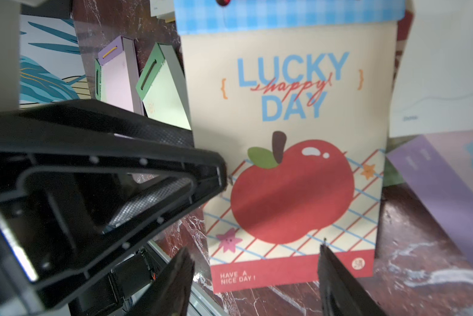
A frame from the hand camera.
Before grasping, in my camera's picture, do I need to go up or down to point straight at the thin apple-printed cover page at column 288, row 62? Direction: up.
Which way should the end effector shift to line up with the thin apple-printed cover page, left or right? Should be right.
With 2 centimetres more along my pointing direction, would I still be short of the thin apple-printed cover page? (yes/no) yes
